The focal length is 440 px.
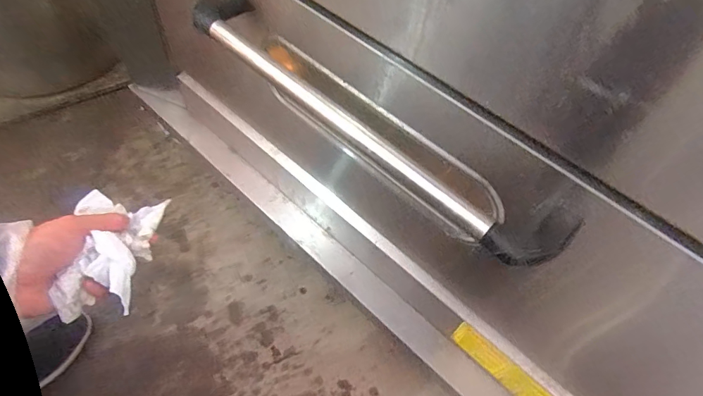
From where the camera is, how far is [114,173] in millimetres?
1101

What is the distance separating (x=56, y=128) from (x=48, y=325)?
22.64 inches

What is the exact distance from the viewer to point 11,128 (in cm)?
116.5

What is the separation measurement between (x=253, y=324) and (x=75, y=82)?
2.865ft

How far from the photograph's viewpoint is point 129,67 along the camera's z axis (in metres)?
1.24

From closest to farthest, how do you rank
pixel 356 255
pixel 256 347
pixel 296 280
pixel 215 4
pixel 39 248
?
1. pixel 39 248
2. pixel 215 4
3. pixel 356 255
4. pixel 256 347
5. pixel 296 280

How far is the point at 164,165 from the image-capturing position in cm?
113.0

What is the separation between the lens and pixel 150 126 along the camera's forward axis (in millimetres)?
1192

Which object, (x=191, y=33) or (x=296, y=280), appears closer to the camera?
(x=296, y=280)

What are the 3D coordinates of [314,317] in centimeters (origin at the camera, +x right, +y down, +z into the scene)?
(-7.7, 25.0, 91.6)

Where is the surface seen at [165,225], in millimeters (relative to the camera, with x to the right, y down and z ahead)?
(-424, 63, 997)

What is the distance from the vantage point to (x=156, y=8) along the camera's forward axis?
1.08m

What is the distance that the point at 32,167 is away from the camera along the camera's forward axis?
1092mm

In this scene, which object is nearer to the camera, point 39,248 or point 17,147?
point 39,248

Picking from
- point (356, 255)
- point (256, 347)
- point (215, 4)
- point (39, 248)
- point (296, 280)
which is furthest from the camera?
point (296, 280)

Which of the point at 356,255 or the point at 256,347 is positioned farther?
the point at 256,347

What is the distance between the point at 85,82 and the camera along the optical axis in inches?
48.07

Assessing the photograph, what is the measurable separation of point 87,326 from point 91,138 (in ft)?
1.76

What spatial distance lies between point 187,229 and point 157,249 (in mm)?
78

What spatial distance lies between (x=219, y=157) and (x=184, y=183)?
245 mm

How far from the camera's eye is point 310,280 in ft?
3.17

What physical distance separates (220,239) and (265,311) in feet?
0.68

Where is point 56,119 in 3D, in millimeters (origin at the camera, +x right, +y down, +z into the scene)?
(-799, -212, 1184)
